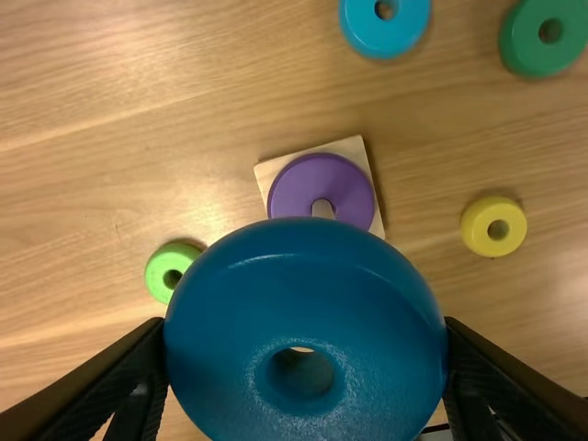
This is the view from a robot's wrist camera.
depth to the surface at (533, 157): 28 centimetres.
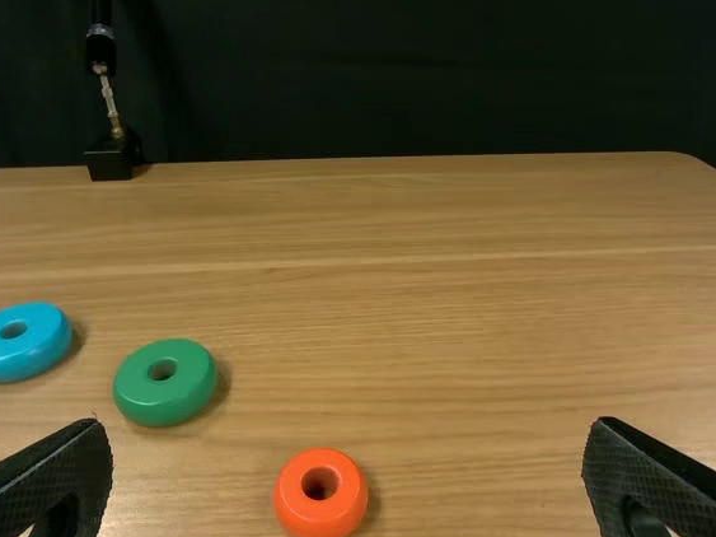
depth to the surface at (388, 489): 25 centimetres.
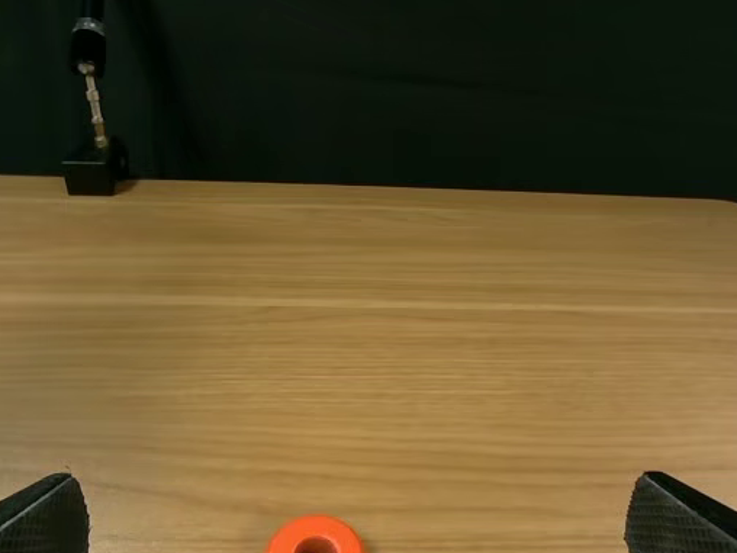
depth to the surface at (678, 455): 31 centimetres.
